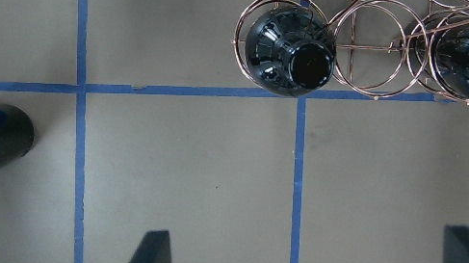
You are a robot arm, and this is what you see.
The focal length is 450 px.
In the pointing direction, the distance still to close between the jaws and the wine bottle at (273, 51) is 165 millimeters.
Getting the TCP in line with the wine bottle at (273, 51) takes 10 millimeters to the left and 59 millimeters up.
